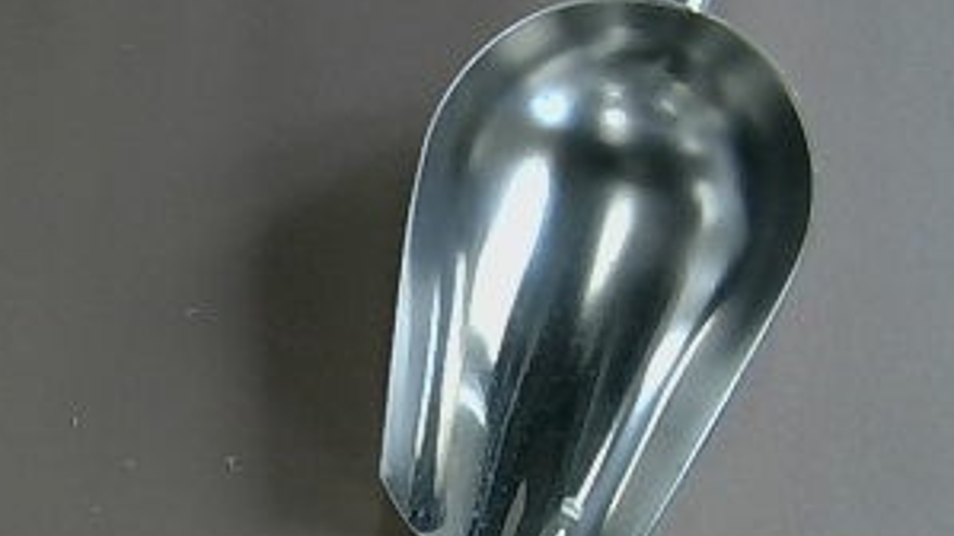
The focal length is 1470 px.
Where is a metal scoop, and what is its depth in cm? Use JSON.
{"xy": [611, 196], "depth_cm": 38.2}
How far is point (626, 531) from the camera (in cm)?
37.1
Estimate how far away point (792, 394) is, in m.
0.40
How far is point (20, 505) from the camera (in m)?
0.40
